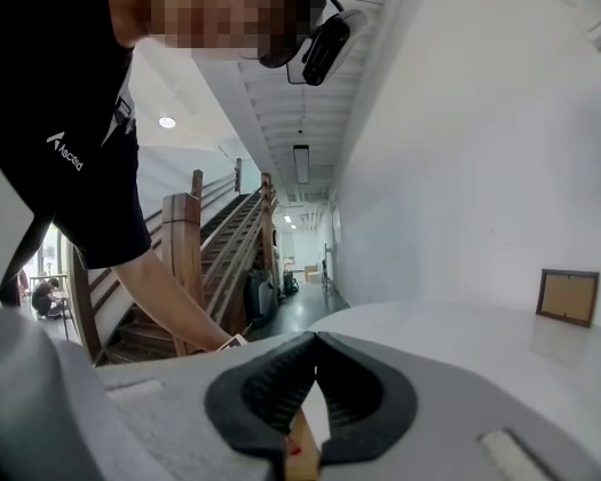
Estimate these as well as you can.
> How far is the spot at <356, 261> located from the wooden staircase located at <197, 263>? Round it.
Approximately 71 inches.
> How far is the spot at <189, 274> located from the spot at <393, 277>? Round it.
Approximately 52 inches.
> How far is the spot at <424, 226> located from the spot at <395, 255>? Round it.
Approximately 15 inches.
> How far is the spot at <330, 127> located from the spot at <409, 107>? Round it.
Approximately 67 inches.
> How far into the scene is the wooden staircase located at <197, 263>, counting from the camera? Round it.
Approximately 38 inches.
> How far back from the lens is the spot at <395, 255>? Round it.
Approximately 43 inches.
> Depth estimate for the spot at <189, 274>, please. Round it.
Approximately 35 inches.
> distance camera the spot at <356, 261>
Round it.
Approximately 85 inches.
